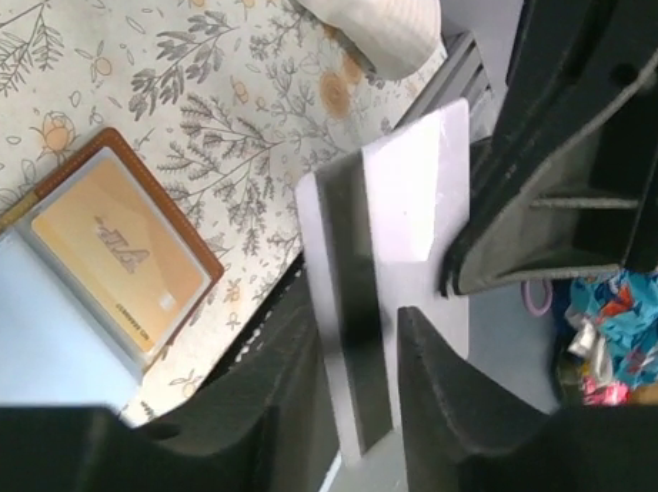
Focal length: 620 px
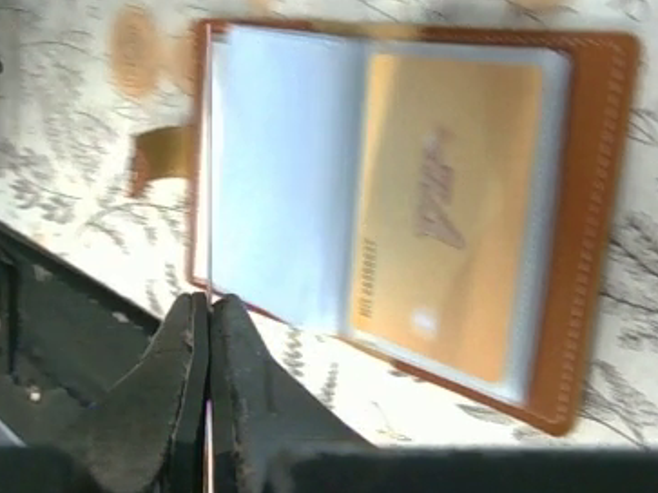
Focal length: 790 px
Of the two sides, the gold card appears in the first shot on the left.
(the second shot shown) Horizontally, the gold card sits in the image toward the right.
